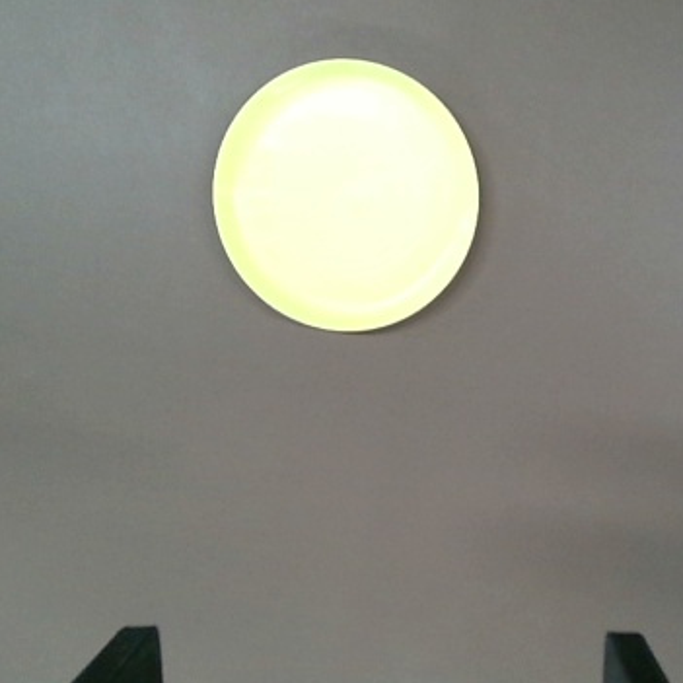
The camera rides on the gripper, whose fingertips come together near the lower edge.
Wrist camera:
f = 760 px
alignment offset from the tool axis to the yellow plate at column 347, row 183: 52 mm to the left; 152 mm up
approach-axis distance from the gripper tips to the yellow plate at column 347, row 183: 391 mm
